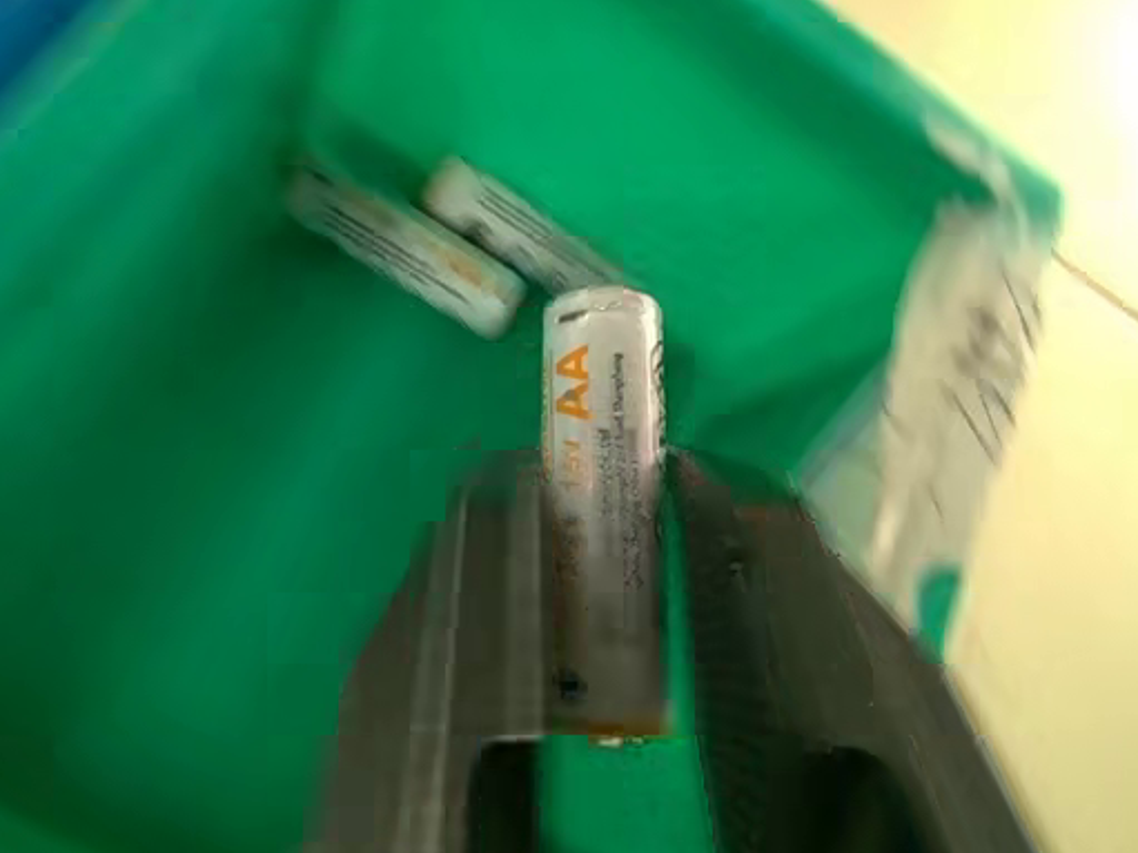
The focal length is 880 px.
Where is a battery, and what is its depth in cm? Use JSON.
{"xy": [602, 426], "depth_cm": 9.5}
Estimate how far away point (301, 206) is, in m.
0.20
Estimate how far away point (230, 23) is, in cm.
11.2
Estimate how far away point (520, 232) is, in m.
0.20
